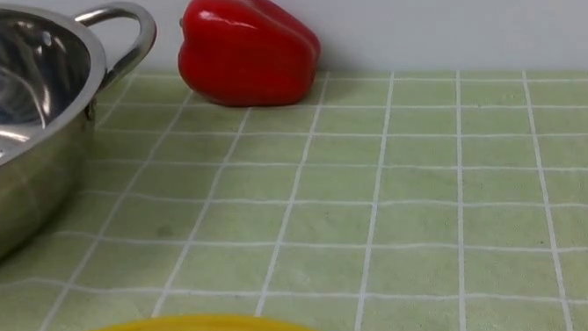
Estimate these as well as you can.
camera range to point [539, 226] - 14.4 inches.
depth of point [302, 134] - 18.4 inches.
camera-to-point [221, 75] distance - 18.9 inches.
